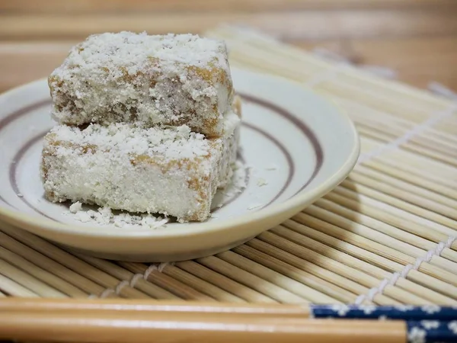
The physical length of the rice cake at (x=140, y=166) comes to roughly 5.9 cm.
